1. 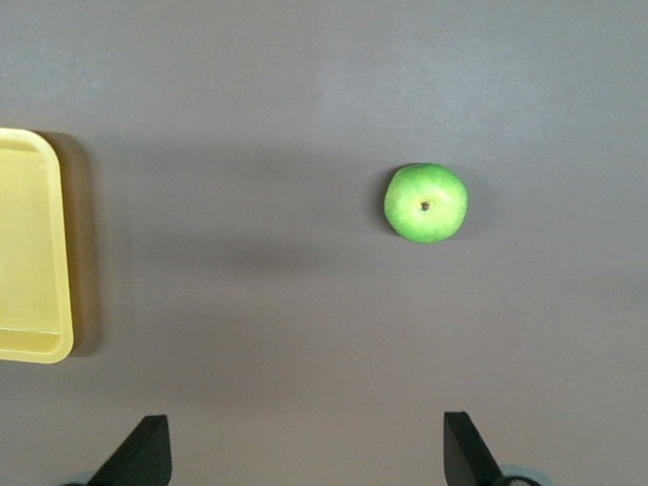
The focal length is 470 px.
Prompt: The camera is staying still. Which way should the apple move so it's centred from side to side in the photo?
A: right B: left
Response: B

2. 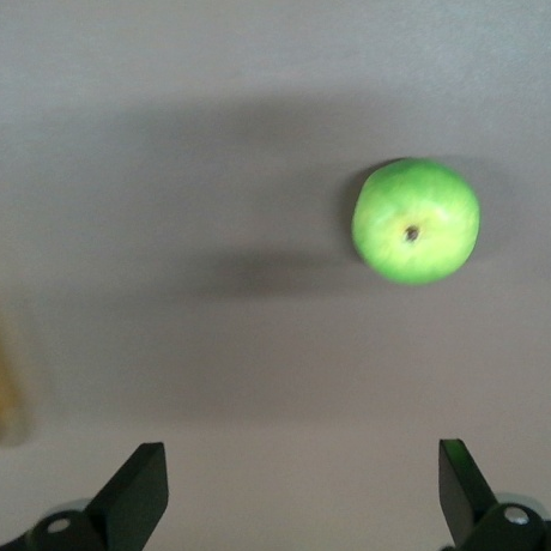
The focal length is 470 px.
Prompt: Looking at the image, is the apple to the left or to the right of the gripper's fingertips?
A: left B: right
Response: B

